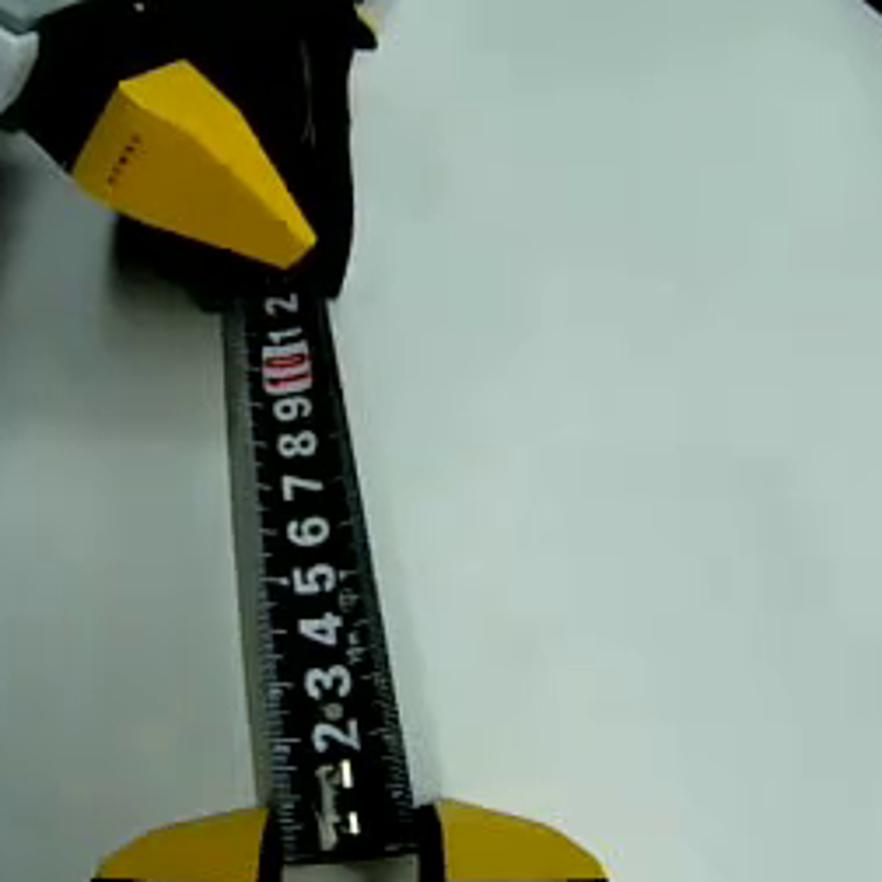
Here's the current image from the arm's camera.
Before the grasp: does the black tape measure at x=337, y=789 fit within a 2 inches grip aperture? yes
